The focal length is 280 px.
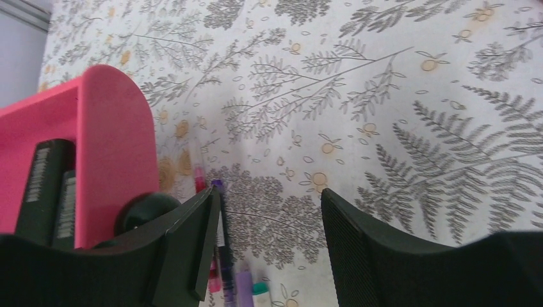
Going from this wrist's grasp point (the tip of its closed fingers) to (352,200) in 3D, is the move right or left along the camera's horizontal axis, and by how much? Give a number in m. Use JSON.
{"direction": "right", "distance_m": 0.059}

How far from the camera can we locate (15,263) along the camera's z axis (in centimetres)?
3.7

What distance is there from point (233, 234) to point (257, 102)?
119 millimetres

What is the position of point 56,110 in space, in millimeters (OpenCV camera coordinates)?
(-128, -27, 161)

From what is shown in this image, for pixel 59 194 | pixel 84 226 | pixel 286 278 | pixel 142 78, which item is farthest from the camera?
pixel 142 78

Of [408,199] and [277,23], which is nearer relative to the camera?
[408,199]

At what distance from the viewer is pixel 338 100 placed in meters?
0.213

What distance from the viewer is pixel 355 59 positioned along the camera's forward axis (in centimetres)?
21.2

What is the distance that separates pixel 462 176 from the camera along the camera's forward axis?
16.5 centimetres

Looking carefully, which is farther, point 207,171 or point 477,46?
point 207,171

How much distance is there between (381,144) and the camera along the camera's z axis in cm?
19.1

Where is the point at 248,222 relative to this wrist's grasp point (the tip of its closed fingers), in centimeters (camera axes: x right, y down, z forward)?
(-1.9, 3.7, 8.5)

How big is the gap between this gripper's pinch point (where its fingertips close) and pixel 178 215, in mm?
59

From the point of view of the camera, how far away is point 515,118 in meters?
0.157

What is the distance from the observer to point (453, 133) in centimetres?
17.1

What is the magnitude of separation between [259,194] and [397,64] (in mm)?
146

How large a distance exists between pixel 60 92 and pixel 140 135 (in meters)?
0.046

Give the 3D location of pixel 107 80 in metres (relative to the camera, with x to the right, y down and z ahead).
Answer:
(-0.092, -0.042, 0.152)

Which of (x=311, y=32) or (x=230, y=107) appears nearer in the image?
(x=311, y=32)

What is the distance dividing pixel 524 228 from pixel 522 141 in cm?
4.8

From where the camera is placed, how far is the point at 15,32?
0.540m

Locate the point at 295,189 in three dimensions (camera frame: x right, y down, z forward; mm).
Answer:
(18, 26, 218)

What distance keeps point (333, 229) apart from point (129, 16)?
430 mm

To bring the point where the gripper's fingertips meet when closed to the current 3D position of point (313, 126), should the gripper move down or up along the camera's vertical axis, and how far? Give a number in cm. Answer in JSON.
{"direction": "up", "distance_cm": 4.3}

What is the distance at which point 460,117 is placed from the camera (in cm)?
17.1

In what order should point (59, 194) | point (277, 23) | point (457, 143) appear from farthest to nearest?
1. point (277, 23)
2. point (457, 143)
3. point (59, 194)

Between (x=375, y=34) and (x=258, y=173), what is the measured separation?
0.471 ft
